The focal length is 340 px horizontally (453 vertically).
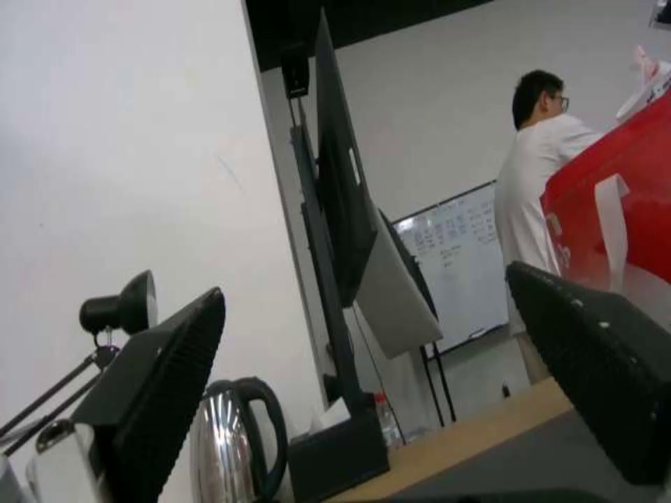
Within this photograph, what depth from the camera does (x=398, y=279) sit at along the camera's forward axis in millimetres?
1873

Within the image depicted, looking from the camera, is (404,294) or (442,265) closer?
(404,294)

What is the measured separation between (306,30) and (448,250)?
6.418 ft

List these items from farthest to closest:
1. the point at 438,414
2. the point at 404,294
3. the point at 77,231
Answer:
the point at 438,414
the point at 404,294
the point at 77,231

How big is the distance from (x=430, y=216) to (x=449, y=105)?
0.84 metres

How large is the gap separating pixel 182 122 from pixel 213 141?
3.84 inches

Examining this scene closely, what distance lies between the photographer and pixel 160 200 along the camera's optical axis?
3.021 feet

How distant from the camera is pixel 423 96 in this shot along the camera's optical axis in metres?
3.16

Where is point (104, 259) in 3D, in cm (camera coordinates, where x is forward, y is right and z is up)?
(89.8, -61.9, -0.6)

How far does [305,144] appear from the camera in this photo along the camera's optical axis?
106.1 cm

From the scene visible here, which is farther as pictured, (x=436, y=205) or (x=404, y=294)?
(x=436, y=205)

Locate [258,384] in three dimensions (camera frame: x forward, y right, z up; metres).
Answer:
(0.788, -0.180, -0.224)

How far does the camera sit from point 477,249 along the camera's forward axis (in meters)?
2.96

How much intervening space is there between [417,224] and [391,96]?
95.1 centimetres

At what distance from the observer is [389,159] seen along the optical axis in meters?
3.06

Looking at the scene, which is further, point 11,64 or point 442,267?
point 442,267

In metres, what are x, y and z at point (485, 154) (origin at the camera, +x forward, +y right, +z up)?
(3.112, 1.376, 0.702)

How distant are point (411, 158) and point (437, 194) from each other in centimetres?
33.9

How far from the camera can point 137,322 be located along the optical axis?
68.2 cm

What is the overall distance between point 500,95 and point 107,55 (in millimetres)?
3232

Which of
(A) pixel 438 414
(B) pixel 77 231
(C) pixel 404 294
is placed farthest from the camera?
(A) pixel 438 414

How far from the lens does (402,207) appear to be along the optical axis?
118.84 inches

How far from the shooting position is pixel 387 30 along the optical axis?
3245 millimetres
